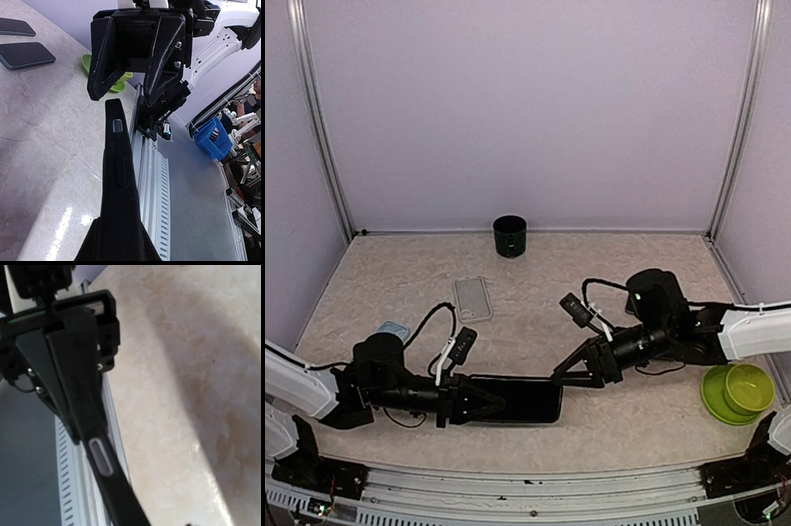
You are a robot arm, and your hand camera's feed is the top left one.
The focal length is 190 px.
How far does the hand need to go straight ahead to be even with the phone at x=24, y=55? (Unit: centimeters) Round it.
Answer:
30 cm
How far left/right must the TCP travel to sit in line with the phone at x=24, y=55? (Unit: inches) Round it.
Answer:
7 in left
